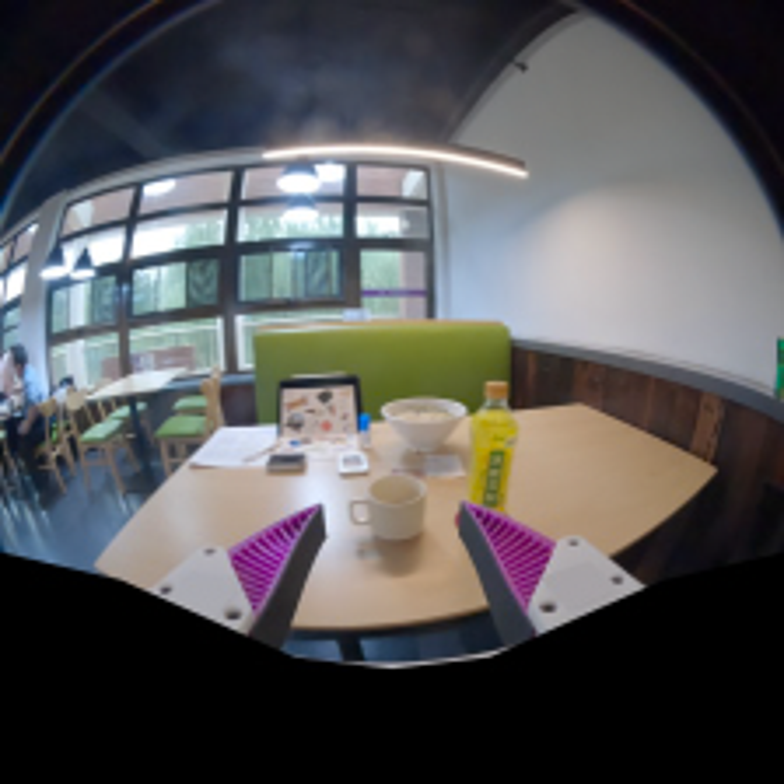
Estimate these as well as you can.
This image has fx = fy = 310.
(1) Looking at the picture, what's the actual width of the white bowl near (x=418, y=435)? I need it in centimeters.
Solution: 15 centimeters
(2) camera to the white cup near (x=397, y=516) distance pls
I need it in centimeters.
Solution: 39 centimeters
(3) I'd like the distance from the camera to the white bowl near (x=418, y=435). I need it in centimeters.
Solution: 68 centimeters
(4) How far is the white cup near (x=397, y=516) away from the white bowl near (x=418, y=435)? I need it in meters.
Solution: 0.30 meters
